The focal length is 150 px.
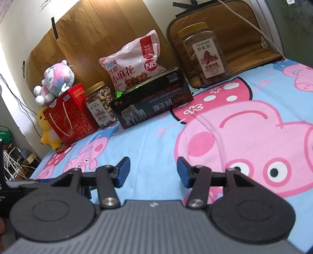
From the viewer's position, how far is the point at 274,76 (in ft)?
0.76

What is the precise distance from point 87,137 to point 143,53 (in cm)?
36.8

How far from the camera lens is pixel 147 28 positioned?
0.45 meters

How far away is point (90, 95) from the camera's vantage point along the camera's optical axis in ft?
1.55

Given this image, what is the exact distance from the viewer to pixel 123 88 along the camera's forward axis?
49.1cm

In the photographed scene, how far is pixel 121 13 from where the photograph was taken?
41.4 centimetres

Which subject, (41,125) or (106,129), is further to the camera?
(41,125)

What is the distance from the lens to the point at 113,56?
469 millimetres

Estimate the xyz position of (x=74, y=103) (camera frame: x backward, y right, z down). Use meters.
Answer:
(-0.478, -0.287, -0.083)

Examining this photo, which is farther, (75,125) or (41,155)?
(41,155)

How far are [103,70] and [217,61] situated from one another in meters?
0.43

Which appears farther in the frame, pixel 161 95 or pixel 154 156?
pixel 161 95

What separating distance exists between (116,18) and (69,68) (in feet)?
0.94

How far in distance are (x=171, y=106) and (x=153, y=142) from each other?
5.03 inches

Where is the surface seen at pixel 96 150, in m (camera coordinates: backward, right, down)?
(-0.358, -0.148, 0.064)

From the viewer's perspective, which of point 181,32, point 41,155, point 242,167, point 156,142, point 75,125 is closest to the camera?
point 242,167

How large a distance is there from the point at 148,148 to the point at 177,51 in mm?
386

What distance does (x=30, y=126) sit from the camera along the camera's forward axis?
68.5cm

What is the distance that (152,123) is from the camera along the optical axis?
33.3cm

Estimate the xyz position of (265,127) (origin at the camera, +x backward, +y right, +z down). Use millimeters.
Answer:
(-150, 149, 3)

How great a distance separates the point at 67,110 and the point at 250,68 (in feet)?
2.10

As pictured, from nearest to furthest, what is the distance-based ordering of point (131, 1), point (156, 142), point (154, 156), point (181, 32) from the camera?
point (154, 156) < point (156, 142) < point (181, 32) < point (131, 1)

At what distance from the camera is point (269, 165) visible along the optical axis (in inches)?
4.39
